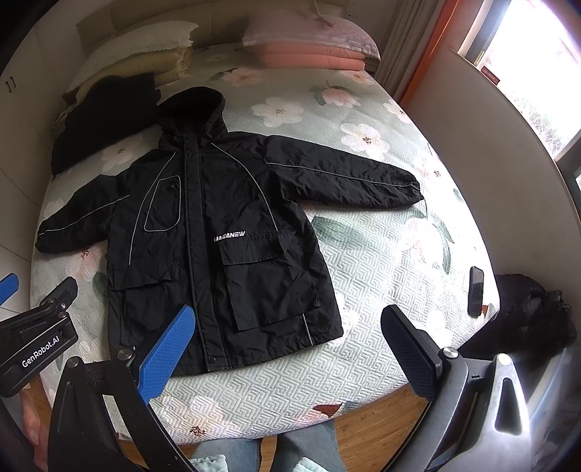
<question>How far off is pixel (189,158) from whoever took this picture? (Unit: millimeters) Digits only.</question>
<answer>586</answer>
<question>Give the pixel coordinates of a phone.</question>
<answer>(476,291)</answer>
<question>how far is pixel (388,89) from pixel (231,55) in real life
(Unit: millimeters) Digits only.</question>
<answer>1180</answer>
